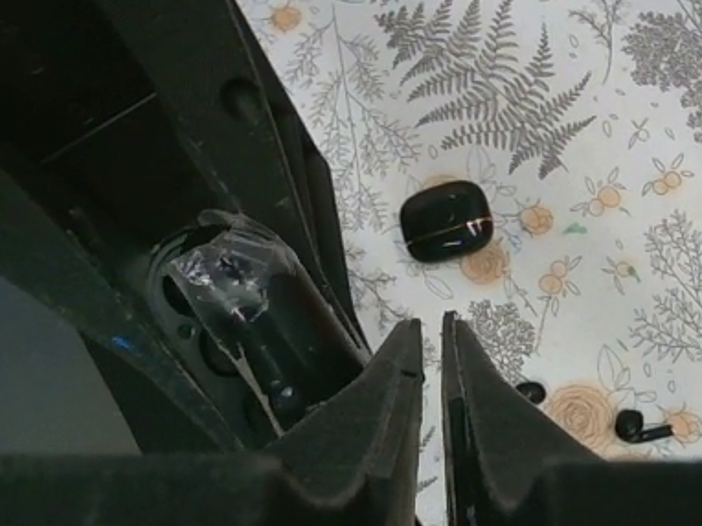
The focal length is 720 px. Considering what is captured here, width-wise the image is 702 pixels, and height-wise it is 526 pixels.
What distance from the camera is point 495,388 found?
102mm

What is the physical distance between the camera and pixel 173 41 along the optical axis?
139 mm

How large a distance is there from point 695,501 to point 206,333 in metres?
0.134

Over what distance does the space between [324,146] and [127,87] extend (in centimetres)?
30.8

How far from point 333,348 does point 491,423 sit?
5.5 centimetres

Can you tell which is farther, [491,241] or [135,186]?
[491,241]

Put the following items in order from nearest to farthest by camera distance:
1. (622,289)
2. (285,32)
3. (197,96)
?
1. (197,96)
2. (622,289)
3. (285,32)

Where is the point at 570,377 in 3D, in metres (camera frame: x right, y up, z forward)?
(0.124, -0.065, 0.397)

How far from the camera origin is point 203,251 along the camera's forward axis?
147 millimetres

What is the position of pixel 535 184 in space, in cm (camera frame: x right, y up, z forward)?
(11.0, 4.6, 41.9)

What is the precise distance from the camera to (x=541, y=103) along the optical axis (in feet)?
1.393

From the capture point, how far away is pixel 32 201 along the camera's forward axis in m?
0.146

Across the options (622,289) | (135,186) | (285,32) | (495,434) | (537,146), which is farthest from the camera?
(285,32)

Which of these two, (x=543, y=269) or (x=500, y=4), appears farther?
(x=500, y=4)

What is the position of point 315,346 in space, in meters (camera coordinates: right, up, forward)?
(-0.006, -0.016, 0.139)

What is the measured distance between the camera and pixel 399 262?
0.440 meters

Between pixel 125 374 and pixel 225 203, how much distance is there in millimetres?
367

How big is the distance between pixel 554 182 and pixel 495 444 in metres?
0.355

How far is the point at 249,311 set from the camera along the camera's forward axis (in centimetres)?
13.8

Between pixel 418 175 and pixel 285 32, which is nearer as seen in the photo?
pixel 418 175

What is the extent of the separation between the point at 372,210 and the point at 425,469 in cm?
15.8

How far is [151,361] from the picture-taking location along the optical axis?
0.159 m

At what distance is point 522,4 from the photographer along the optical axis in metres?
0.438
